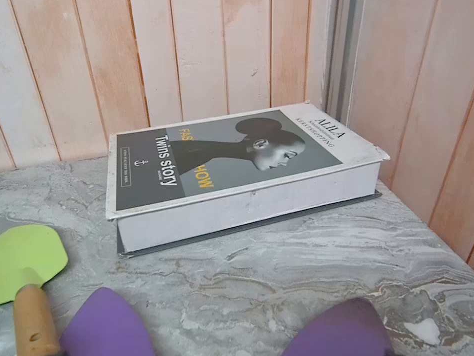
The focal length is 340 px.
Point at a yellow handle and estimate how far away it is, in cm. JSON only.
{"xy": [37, 342], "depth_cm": 20.3}
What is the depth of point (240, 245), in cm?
30.9
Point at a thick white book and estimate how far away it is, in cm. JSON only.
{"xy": [197, 178], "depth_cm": 32.7}
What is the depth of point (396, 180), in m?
0.431
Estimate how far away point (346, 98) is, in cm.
51.1
